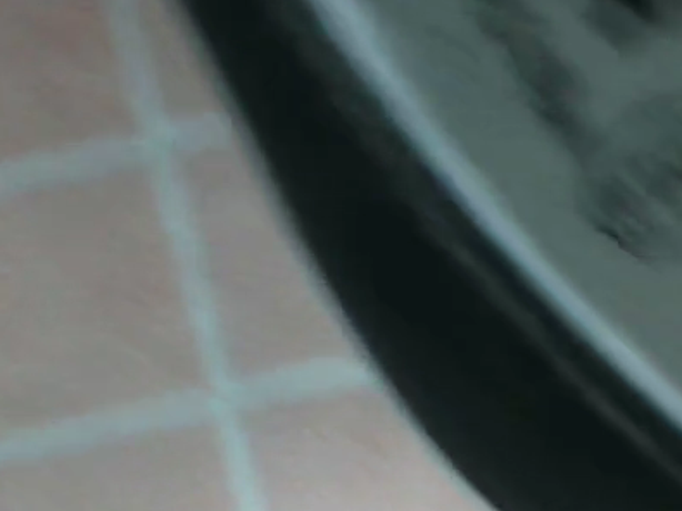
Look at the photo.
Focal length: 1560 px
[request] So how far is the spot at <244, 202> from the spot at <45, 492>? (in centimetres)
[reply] Straight line: 5.4cm.
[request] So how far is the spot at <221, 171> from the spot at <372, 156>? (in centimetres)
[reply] Straight line: 13.7cm.
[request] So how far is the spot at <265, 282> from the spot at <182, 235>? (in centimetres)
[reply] Straight line: 1.5cm.
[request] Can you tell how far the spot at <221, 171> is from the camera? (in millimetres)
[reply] The camera is 241mm from the spot at <221, 171>.
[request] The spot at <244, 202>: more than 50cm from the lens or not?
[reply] No
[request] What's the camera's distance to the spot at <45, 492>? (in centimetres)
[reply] Somewhere near 23.7cm.
